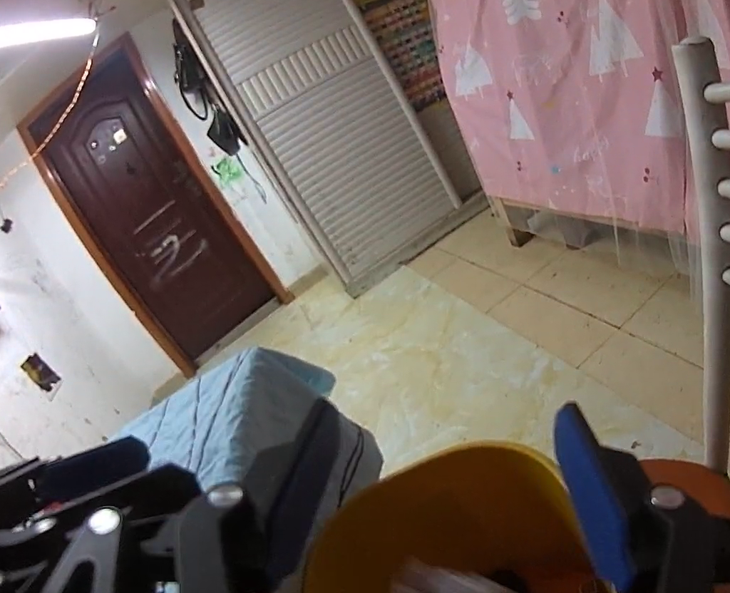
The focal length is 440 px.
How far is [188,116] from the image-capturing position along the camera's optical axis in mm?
2312

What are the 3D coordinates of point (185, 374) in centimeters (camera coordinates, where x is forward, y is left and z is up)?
(271.6, 120.6, -49.9)

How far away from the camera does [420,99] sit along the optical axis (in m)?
2.13

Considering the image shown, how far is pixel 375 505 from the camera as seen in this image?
328 mm

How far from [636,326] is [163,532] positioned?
1.31 meters

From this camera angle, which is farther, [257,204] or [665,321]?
[257,204]

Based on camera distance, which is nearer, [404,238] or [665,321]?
[665,321]

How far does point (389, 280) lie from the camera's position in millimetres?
2253

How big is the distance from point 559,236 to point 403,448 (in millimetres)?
1024

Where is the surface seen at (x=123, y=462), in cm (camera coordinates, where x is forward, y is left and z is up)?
(16.8, 11.3, -7.2)

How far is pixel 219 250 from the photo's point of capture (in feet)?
8.82

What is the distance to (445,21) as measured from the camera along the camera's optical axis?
1396 mm

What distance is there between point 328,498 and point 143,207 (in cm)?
264.2

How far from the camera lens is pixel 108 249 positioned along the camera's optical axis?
2442mm

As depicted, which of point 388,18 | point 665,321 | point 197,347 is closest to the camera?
point 665,321

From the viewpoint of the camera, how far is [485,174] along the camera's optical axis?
1668mm

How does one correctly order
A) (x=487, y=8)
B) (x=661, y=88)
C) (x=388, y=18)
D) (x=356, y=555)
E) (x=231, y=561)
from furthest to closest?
(x=388, y=18)
(x=487, y=8)
(x=661, y=88)
(x=356, y=555)
(x=231, y=561)

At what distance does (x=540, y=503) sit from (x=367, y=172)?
6.527 feet

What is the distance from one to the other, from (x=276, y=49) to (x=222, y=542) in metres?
2.17

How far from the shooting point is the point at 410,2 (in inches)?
76.78

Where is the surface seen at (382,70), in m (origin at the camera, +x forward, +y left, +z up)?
(1.985, -0.047, 1.124)

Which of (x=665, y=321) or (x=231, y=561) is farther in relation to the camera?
(x=665, y=321)

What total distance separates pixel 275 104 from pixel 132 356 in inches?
71.81
